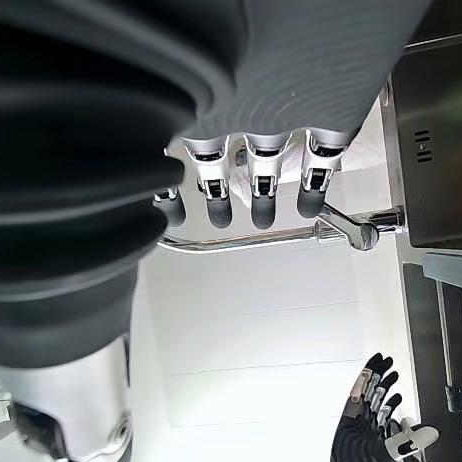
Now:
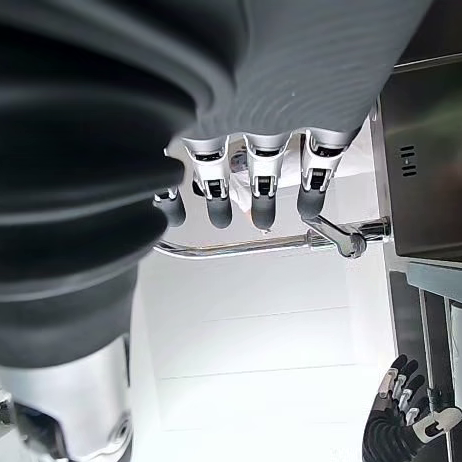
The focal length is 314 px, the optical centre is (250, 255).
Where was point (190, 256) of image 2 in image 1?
[194, 250]
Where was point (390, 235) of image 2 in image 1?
[404, 225]
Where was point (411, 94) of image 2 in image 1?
[426, 75]
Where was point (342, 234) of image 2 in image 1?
[353, 225]
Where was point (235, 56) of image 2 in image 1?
on the gripper
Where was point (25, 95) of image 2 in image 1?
on the gripper
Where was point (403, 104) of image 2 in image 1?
[417, 86]
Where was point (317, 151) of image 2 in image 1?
on the gripper
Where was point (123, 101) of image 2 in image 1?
on the gripper
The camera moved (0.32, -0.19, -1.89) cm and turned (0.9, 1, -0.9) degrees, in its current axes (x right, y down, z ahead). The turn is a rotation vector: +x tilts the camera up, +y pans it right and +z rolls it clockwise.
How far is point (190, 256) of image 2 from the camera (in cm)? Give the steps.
Match in image 1: (194, 250)
Lens distortion: small
With the camera's turn undone = (194, 250) rotated by (-0.9, -1, 0.9) degrees = (188, 254)
Disparity in x = 188 - 190 = -2 px, too small to triangulate
Depth ~ 54.3 cm
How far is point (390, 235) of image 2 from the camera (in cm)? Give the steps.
Match in image 1: (404, 225)
Lens distortion: small
With the camera's turn undone = (404, 225) rotated by (-0.9, -1, 0.9) degrees = (397, 233)
Disparity in x = 397 - 390 = 7 px, too small to triangulate
Depth ~ 48.7 cm
